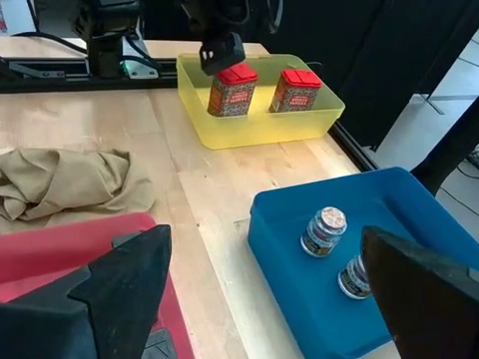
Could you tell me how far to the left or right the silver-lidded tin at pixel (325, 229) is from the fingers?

0.094 m right

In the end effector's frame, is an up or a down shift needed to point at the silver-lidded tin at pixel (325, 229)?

Down

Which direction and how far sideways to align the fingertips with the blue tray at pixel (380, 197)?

0.211 m right

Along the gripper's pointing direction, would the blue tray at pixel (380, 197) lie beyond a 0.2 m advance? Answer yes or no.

Yes

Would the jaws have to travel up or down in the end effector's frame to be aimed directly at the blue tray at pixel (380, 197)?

Down

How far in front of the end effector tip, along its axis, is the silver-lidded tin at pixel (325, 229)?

0.232 m

